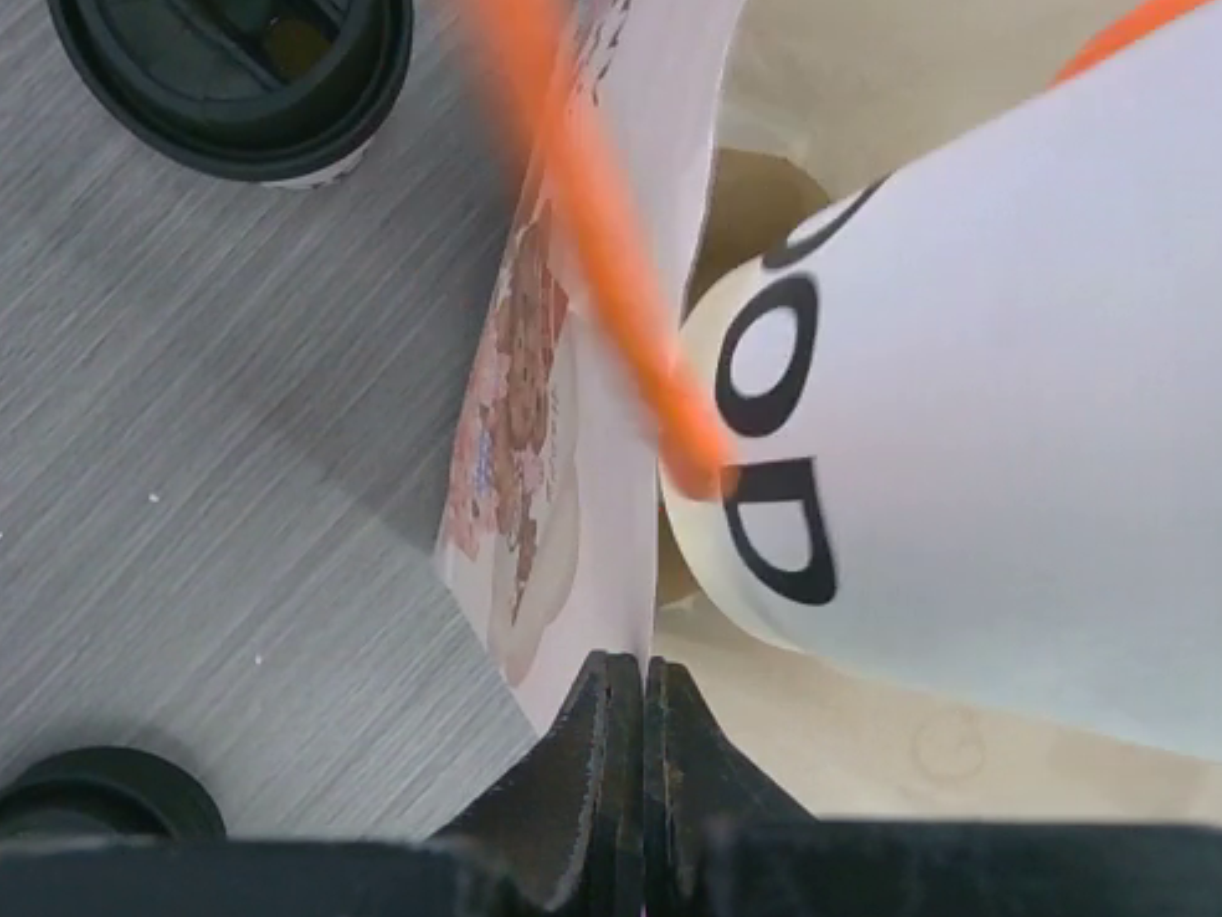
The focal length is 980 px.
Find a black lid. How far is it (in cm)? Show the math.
Location: (257, 63)
Opposite edges: (75, 65), (406, 65)
Apparent size = 406 − 75 = 331 px
Actual size ≈ 8.1 cm
Distance from the camera = focal length × actual size ÷ apparent size = 980 × 8.1 ÷ 331 = 24.0 cm
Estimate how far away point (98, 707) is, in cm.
37.4
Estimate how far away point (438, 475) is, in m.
0.388
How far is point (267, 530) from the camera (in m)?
0.377
